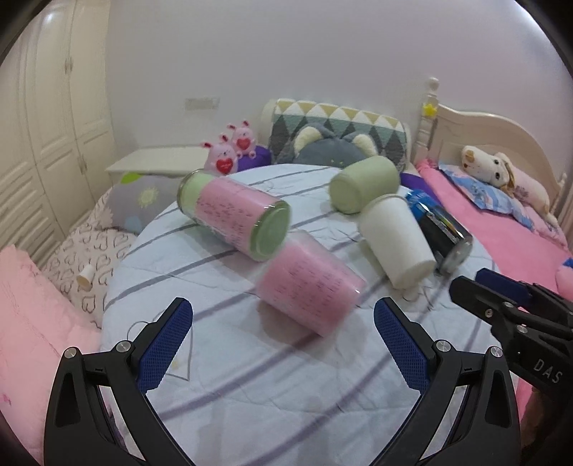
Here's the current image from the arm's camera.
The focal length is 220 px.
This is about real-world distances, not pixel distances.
The straight-line distance between the point at x=259, y=235 and the point at x=442, y=158 is 128.5 centimeters.
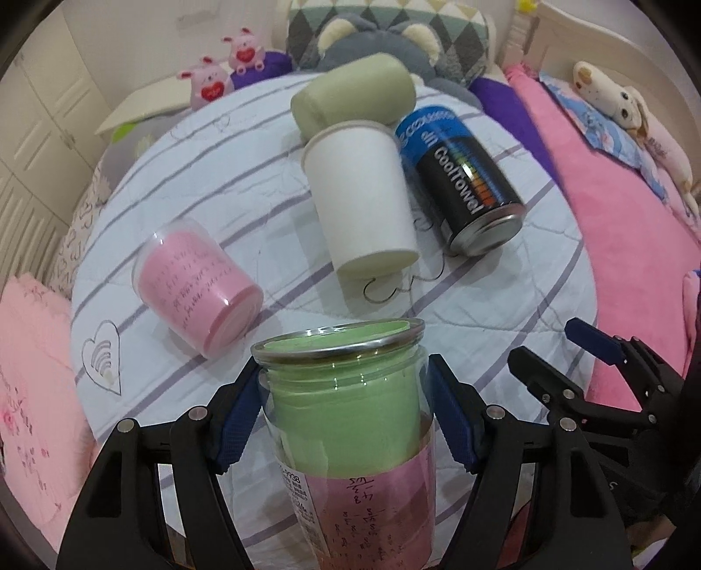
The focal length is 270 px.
The straight-line distance between the point at x=278, y=68 and the point at x=371, y=288 is 82.7 centimeters.
